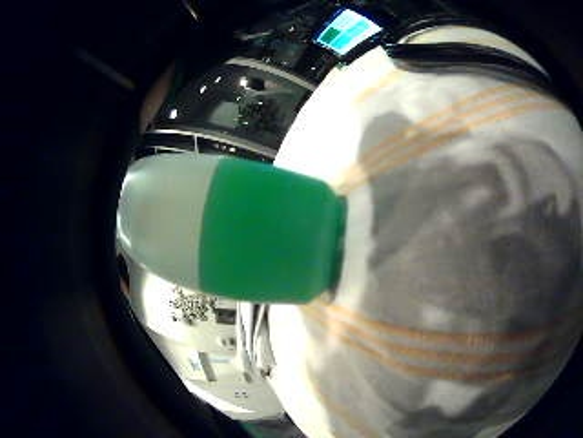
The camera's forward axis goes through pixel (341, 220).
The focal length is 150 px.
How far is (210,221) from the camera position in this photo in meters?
0.035

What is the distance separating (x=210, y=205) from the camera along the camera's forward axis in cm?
3.5
